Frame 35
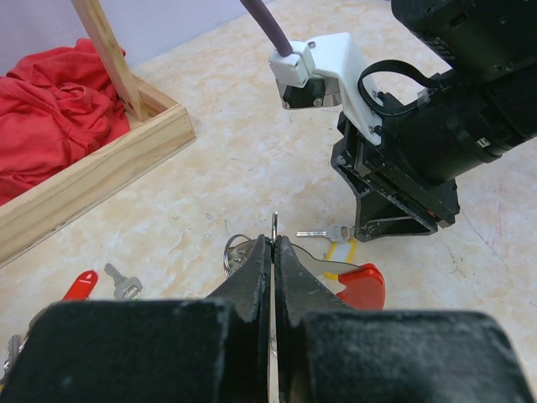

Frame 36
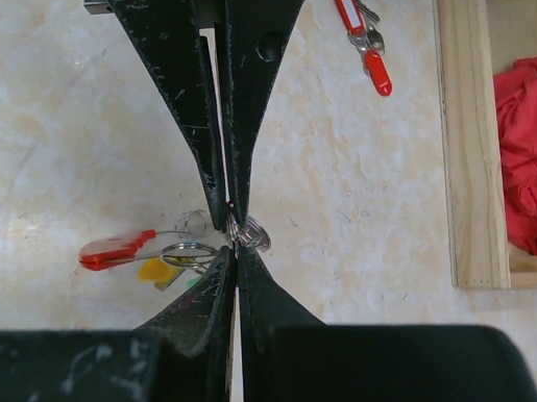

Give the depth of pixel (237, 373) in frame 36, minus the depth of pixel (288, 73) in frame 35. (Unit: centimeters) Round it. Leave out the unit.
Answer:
-10
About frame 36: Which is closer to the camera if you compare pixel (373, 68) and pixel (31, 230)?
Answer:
pixel (31, 230)
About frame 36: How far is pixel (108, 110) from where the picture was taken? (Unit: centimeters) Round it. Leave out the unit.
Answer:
28
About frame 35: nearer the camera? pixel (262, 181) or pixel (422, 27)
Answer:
pixel (422, 27)
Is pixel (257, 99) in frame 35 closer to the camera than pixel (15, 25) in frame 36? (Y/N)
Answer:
N
